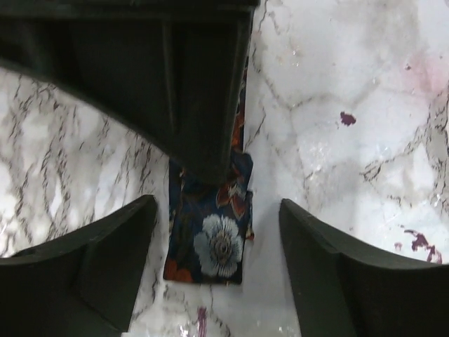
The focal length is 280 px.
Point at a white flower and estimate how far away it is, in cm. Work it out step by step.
Position in the image: (219, 245)
Opposite edges: (218, 216), (218, 275)
Apparent size = 275 − 216 = 59 px
Real size ≈ 2.6 cm
Depth = focal length × real size ÷ apparent size = 280 × 2.6 ÷ 59 = 12.3 cm
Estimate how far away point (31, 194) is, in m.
0.155
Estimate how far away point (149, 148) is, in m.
0.158
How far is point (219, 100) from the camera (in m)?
0.102
